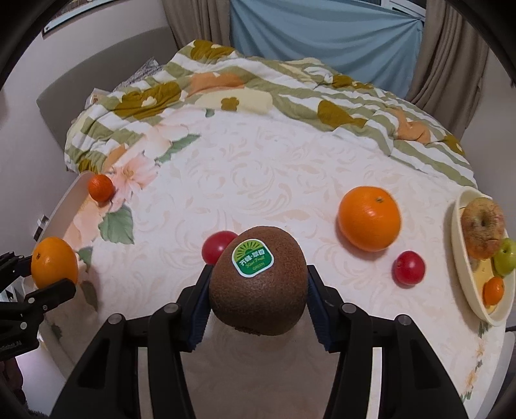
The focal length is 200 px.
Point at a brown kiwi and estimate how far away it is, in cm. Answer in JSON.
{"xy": [266, 303], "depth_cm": 8.0}
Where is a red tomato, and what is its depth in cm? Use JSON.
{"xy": [217, 242], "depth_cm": 14.2}
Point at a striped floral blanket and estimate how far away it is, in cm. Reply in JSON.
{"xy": [208, 76], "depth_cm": 65.7}
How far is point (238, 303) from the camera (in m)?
0.081
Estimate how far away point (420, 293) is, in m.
0.133
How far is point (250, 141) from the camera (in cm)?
23.8
